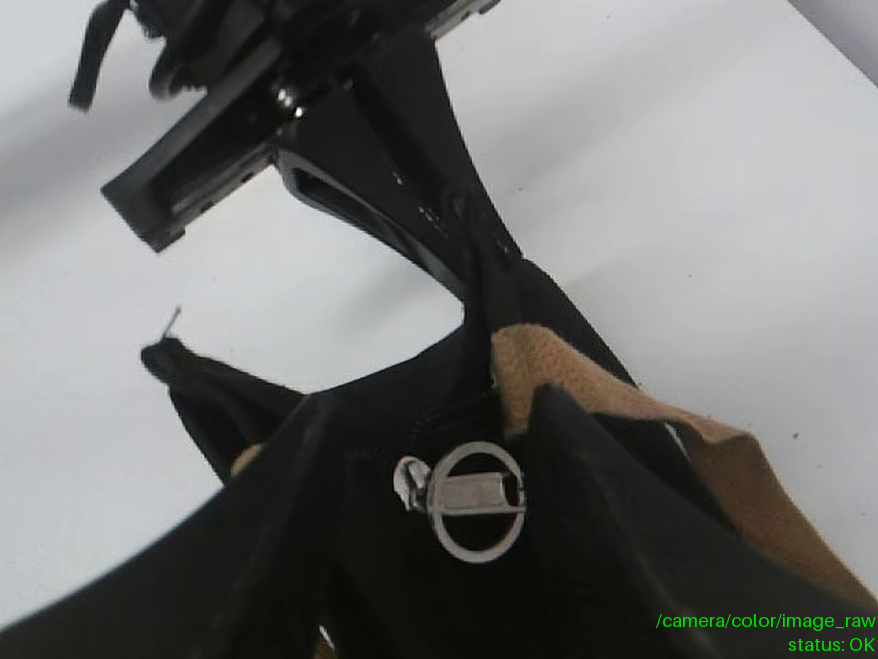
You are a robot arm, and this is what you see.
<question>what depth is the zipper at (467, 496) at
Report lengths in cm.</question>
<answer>14.3</answer>
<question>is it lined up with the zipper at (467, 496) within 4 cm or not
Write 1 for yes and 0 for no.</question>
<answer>1</answer>
